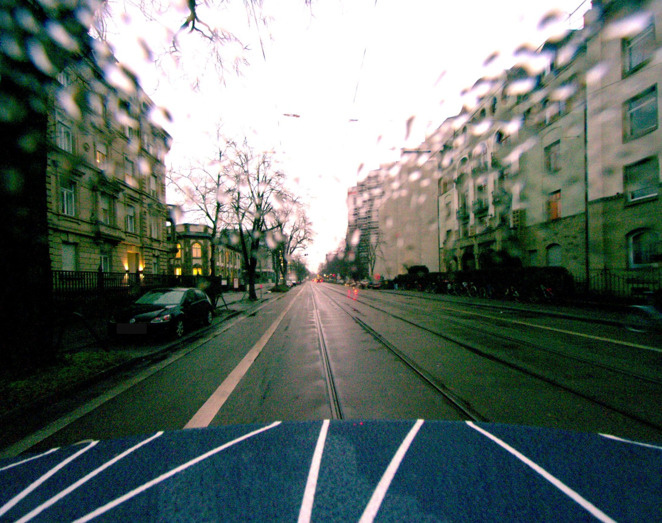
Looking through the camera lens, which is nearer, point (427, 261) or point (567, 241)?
point (567, 241)

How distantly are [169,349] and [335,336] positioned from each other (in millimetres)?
4437

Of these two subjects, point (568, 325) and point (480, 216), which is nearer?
point (568, 325)

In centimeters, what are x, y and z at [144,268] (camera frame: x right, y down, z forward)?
(-1635, 65, 2405)

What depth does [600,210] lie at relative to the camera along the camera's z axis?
1678 cm

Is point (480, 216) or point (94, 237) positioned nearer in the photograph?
point (94, 237)

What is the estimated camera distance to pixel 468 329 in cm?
847

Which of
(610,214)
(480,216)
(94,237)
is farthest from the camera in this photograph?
(480,216)

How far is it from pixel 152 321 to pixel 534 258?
25465 mm

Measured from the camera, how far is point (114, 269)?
2052 cm

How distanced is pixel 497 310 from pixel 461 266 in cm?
1633

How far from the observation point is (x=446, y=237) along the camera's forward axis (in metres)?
35.8

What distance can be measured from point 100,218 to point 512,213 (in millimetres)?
31456

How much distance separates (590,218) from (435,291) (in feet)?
37.2

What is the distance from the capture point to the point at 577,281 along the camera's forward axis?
1818cm

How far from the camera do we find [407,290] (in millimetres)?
31701

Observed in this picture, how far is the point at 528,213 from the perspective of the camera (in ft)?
73.7

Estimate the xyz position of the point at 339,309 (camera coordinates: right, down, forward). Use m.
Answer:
(0.43, 2.59, 14.65)

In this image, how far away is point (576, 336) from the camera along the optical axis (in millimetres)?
7419

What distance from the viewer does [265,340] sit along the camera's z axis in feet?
25.2

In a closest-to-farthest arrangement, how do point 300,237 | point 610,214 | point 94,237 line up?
point 610,214 → point 94,237 → point 300,237

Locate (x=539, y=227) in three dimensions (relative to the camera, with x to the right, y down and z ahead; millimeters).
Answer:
(15739, -2455, 21374)

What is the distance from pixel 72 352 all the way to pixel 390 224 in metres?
63.9
